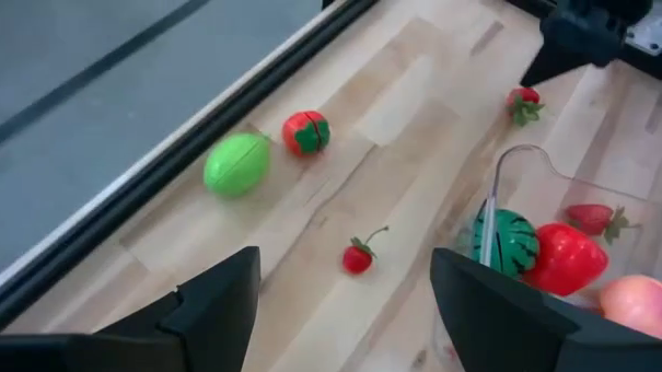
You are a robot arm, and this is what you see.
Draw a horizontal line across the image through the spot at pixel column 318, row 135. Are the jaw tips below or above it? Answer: below
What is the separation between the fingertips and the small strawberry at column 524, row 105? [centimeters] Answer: 38
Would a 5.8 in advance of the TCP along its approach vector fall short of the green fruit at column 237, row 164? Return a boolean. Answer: true
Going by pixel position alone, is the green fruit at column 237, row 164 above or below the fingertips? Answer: above
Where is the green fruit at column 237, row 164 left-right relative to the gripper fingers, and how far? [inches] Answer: 3 left
